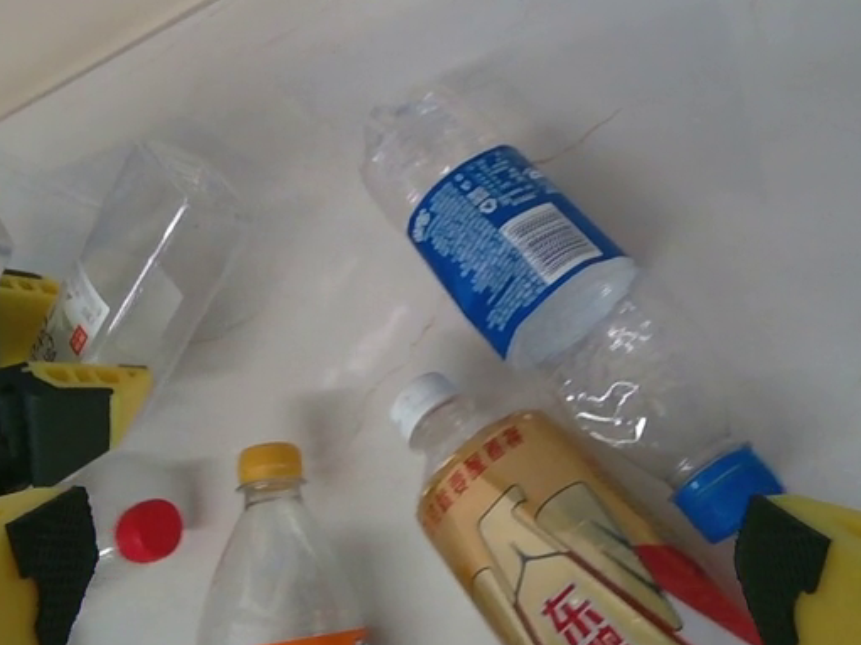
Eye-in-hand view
<question>Splitting the image with a vertical line between the gold-and-red-label bottle @ [578, 573] and the orange-label bottle @ [283, 608], is the gold-and-red-label bottle @ [578, 573] in the left or right part?
A: right
B: left</question>
<answer>A</answer>
<question>Does a push to the right in the image carry the gold-and-red-label bottle @ [578, 573] toward or away from the orange-label bottle @ [283, 608]?
A: away from
B: toward</question>
<answer>A</answer>
<question>Which way, right or left, should a helper shove the blue-label bottle @ [519, 243], as seen by the camera, so the gap between it and the gripper shrinks?
A: left
B: right</question>
<answer>A</answer>
